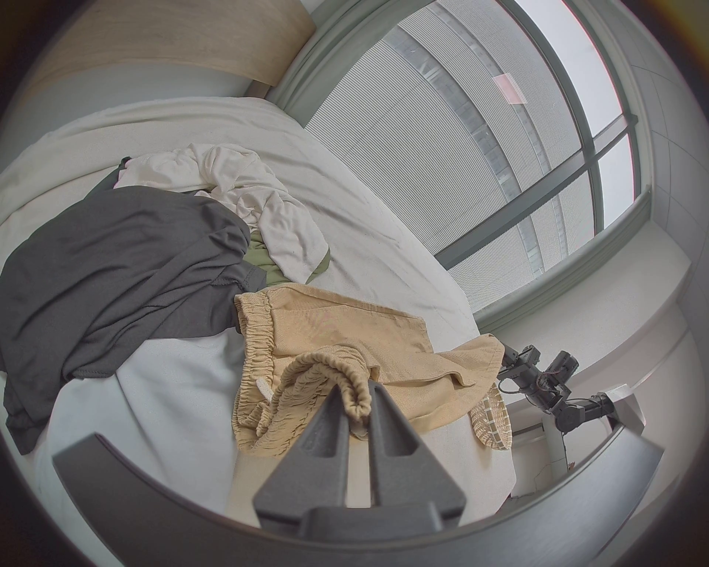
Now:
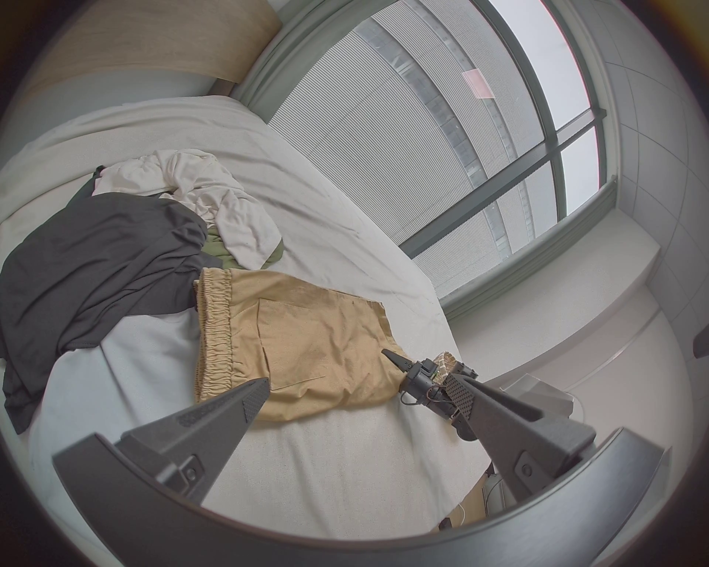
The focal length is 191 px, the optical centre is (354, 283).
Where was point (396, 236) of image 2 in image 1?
[429, 245]
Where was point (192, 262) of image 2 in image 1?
[233, 273]
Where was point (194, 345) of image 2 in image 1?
[233, 373]
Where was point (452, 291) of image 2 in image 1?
[485, 305]
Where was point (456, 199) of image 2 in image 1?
[494, 208]
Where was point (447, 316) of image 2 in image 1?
[480, 332]
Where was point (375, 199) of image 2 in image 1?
[412, 207]
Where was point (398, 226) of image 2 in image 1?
[431, 234]
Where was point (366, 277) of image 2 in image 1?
[409, 290]
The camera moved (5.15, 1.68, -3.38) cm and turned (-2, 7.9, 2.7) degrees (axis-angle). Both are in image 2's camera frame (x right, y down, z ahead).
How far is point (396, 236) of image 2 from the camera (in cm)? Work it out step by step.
In image 1: (429, 245)
Lens distortion: small
Corrected for the turn = (429, 245) rotated by (2, -7.9, -2.7) degrees = (399, 237)
Parallax in x = 399 − 396 = 3 px, too small to triangulate
Depth ≈ 150.6 cm
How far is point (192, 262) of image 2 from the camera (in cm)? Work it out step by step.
In image 1: (233, 273)
Lens distortion: too large to triangulate
Depth ≈ 20.1 cm
